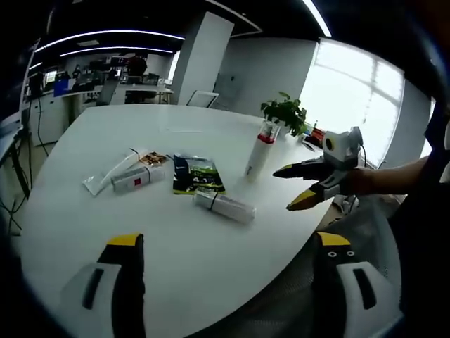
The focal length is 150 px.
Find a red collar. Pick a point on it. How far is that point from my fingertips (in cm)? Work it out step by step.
Where the fingertips would meet: pixel (225, 225), depth ≈ 12.4 cm
Red collar: pixel (259, 153), depth ≈ 36.5 cm
Forward = object depth - fingertip depth = 36.5 - 12.4 = 24.1 cm
Right of the fingertips ≈ 8.2 cm
Down from the fingertips ≈ -8.9 cm
Total distance = √(forward² + right² + down²) = √(24.1² + 8.2² + (-8.9)²) = 27.0 cm
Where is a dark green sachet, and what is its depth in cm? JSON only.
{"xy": [196, 175], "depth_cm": 35.6}
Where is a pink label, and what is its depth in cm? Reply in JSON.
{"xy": [136, 182], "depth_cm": 25.8}
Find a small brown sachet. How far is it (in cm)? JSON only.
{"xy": [152, 159], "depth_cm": 36.2}
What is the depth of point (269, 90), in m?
2.593
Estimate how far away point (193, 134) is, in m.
0.590
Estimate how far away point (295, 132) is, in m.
1.050
